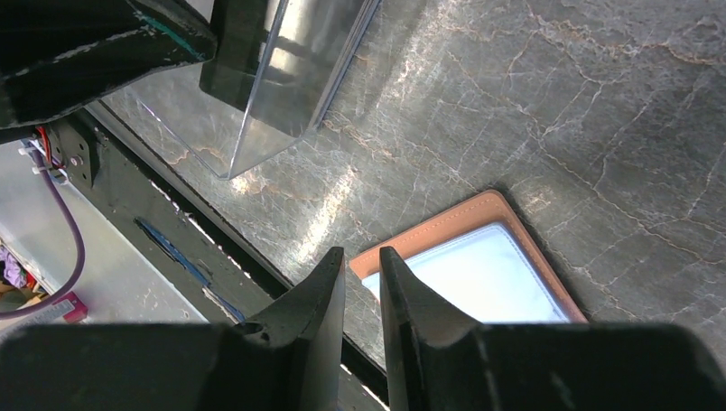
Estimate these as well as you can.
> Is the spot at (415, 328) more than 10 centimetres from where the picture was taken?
No
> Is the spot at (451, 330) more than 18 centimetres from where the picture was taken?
No
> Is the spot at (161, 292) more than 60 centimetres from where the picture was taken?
No
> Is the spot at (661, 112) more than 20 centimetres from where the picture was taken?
No
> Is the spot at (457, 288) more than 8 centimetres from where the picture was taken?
Yes
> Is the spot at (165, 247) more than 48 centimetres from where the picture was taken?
No
